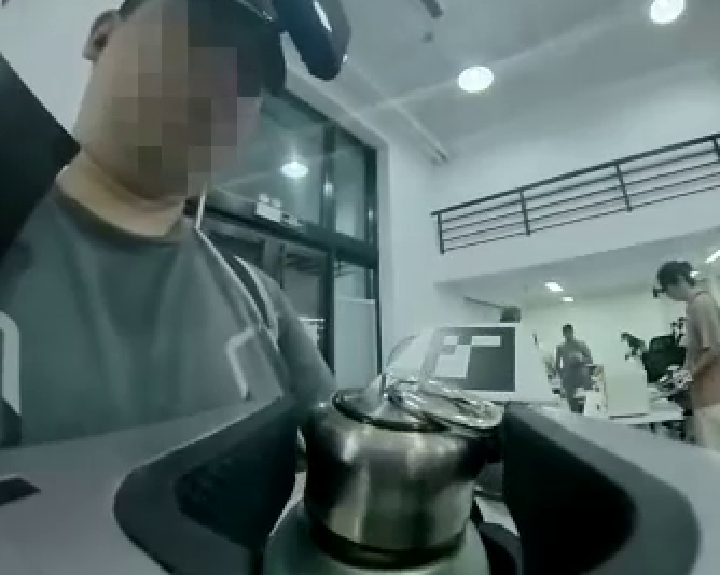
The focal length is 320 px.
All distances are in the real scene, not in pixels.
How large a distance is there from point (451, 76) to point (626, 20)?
3.229 metres

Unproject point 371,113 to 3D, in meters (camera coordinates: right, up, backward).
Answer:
(0.173, 3.295, -5.629)

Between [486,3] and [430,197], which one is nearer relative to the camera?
[486,3]

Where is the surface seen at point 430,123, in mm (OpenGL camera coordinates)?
(1408, 3368, -6069)

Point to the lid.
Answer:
(389,470)

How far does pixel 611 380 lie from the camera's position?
1807 mm

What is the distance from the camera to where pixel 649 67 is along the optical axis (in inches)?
146.33

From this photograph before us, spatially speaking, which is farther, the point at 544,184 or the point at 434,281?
the point at 434,281

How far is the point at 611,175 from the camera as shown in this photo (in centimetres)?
416.5

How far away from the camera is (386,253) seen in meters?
5.790

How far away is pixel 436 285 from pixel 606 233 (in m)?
3.189

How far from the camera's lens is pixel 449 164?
637.7 centimetres

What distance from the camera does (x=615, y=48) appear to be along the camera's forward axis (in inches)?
144.35

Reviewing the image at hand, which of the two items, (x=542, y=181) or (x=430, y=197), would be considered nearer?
(x=542, y=181)

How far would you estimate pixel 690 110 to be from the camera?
3256 mm

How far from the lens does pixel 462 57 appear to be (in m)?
4.557

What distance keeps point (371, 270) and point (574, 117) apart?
15.705 ft

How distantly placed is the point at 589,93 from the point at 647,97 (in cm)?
109.9
